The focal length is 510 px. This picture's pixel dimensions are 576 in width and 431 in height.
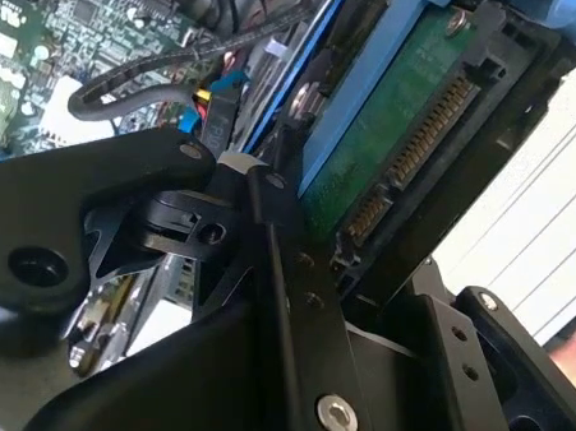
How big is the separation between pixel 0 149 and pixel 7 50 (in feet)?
0.231

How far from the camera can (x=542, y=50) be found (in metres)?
0.082

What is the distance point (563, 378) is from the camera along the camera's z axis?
0.103 m

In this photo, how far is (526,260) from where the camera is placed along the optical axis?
0.417 metres

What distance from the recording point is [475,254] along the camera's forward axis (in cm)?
41.3

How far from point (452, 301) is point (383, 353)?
0.034 metres

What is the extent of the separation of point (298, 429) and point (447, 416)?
0.029 metres

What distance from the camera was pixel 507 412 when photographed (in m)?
0.103

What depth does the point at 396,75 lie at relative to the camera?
0.364ft

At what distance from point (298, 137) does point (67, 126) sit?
243 mm

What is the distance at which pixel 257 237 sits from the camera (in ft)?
0.321

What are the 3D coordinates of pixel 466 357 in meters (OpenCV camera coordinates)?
(0.033, 0.026, 0.092)

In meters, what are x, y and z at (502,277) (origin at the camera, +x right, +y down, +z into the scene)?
(0.182, 0.052, 0.426)

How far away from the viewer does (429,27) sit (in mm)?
105

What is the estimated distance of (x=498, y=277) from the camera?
0.426 meters

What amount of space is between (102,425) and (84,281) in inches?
0.78

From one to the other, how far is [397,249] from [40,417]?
0.071 m

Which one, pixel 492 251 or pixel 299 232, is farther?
pixel 492 251

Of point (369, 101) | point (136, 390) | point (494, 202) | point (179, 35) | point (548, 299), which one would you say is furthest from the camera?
point (548, 299)

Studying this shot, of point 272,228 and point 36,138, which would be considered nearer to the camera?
point 272,228

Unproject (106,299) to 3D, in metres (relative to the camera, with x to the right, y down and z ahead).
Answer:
(-0.143, 0.066, 0.405)

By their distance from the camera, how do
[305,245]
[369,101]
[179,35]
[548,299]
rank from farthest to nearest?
[548,299] > [179,35] > [369,101] > [305,245]

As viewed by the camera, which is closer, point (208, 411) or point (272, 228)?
point (208, 411)
